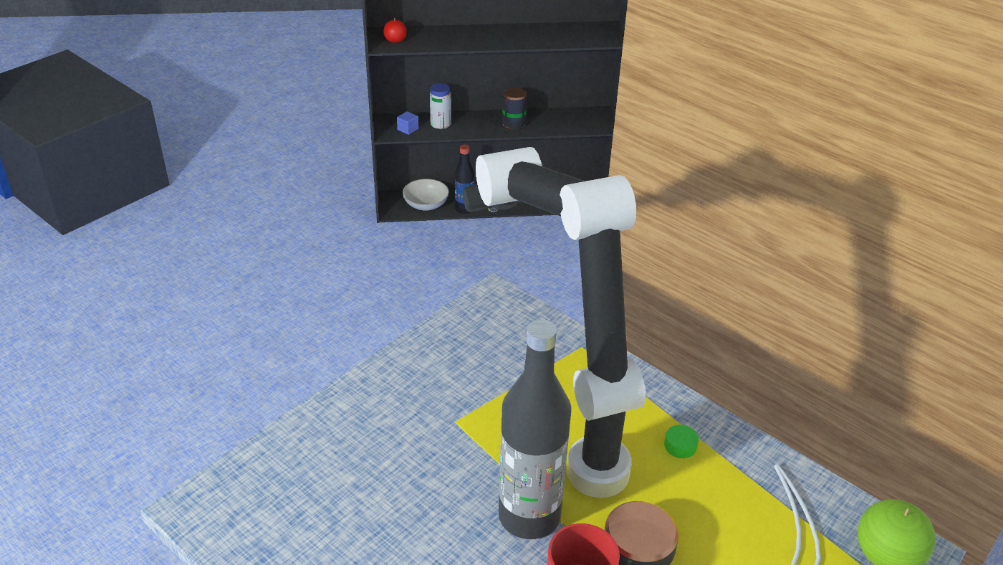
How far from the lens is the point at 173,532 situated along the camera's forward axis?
118.8 centimetres

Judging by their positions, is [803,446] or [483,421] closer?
[483,421]

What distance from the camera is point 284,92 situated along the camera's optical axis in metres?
3.816

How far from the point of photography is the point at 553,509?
1169 mm

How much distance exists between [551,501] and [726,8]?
74.3cm

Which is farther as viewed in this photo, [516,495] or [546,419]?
[516,495]

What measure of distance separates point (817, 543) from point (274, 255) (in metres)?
2.176

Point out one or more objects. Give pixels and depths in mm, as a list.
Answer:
- can (642, 533): 1158 mm
- cap (681, 441): 1291 mm

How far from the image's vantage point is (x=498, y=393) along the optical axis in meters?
1.375

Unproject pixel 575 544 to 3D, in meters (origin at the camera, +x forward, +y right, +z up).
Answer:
(1.140, 0.084, -0.297)

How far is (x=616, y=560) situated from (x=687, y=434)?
267 mm

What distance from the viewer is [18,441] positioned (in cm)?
246.3

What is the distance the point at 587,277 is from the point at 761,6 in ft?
1.767

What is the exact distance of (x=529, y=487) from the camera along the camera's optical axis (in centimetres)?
113.0

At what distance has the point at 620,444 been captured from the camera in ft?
3.988

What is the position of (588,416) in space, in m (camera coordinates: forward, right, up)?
(1.159, 0.100, -0.154)

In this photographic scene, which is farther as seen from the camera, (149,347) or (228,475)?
(149,347)

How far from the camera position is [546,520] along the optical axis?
3.854 ft
